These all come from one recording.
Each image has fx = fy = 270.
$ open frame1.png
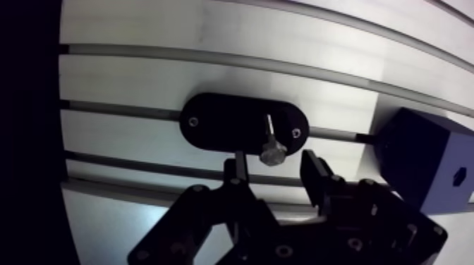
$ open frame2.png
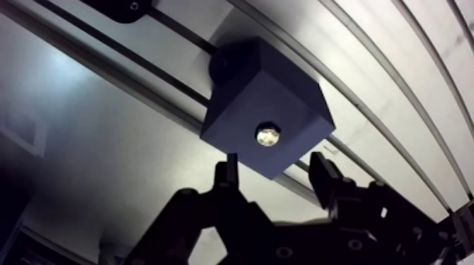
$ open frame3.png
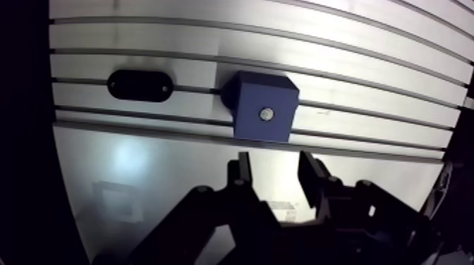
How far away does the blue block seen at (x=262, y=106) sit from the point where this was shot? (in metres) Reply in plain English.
Depth: 0.338 meters.
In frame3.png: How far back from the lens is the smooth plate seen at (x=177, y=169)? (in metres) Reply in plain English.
I'd estimate 0.448 meters.
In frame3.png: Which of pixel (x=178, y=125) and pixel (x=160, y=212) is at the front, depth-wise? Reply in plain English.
Pixel (x=178, y=125) is closer to the camera.
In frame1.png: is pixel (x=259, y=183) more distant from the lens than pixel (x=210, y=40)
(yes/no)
Yes.
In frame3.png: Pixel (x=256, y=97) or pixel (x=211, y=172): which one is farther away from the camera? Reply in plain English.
Pixel (x=211, y=172) lies farther out.
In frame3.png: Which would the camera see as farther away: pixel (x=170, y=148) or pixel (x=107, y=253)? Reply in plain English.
Pixel (x=107, y=253), it's more distant.
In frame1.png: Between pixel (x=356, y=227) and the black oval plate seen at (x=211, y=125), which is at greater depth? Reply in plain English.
The black oval plate seen at (x=211, y=125), by depth.
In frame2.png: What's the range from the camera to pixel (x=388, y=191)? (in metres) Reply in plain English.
Depth: 0.120 meters.
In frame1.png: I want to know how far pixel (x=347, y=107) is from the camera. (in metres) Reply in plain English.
Roughly 0.217 meters.
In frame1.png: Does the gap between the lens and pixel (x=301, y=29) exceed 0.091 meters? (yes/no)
Yes.
